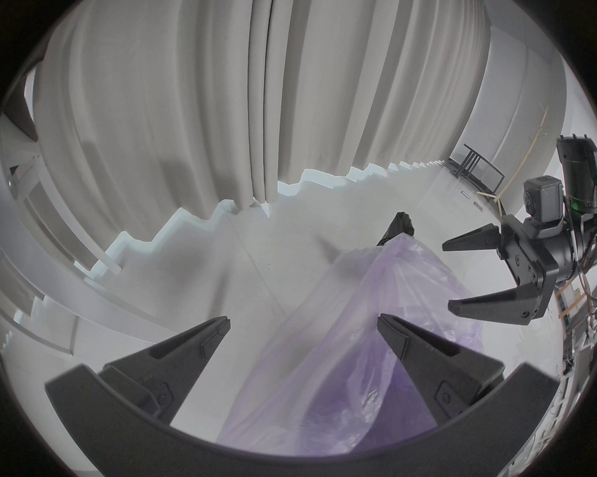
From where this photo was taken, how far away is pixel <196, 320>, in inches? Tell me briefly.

The camera is separated from pixel <196, 320> by 11.5 inches.

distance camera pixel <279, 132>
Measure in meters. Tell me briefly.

The estimated depth of pixel <279, 132> from the camera is 0.457 meters.

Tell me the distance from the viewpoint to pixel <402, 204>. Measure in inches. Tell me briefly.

From the viewpoint of this photo, pixel <402, 204> is 27.6 inches away.

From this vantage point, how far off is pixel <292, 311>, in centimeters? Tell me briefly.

From where the picture was taken, pixel <292, 311> is about 34.2 centimeters away.

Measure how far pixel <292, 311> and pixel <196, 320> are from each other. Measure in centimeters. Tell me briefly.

As the crow flies, pixel <292, 311> to pixel <196, 320> is 21.8 centimeters.

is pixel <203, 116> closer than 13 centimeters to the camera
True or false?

False

